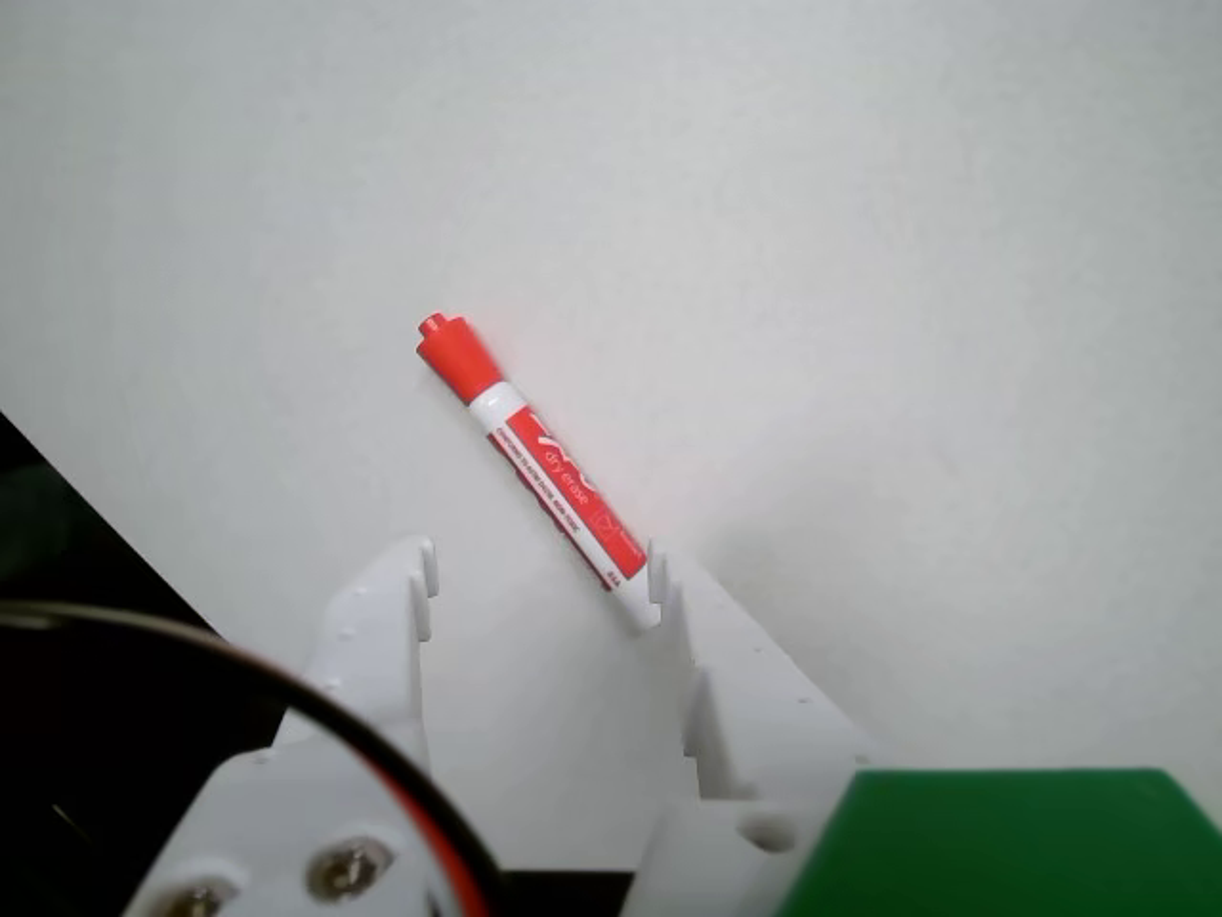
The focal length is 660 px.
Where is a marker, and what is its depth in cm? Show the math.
Pixel: (451, 348)
Endpoints: (428, 320), (648, 596)
Size in pixels = √((648 − 428)² + (596 − 320)²) = 353 px
True size ≈ 11.2 cm
Distance = focal length × true size / size in pixels = 660 × 11.2 / 353 = 20.9 cm
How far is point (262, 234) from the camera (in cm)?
22.6
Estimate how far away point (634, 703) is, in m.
0.242
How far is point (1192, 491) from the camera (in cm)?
18.5
